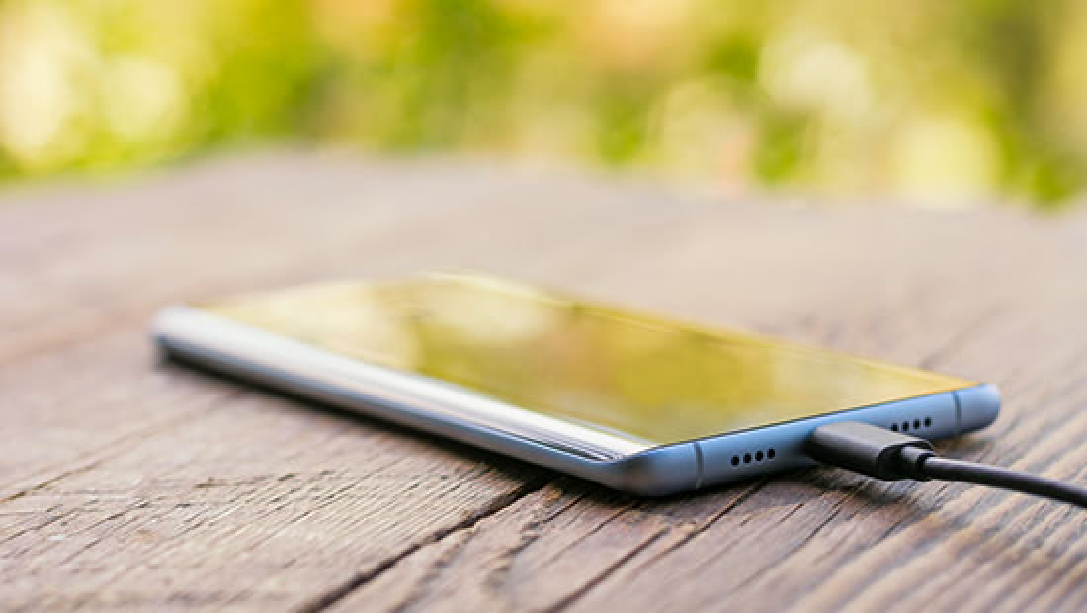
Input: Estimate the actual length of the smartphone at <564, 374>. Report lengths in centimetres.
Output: Estimated 15.7 centimetres.
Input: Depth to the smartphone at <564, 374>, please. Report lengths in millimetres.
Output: It's roughly 350 millimetres from the lens.
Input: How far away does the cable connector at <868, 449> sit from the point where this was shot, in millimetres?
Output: 310 millimetres, roughly.
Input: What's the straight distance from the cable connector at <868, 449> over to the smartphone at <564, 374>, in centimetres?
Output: I get 6.5 centimetres.
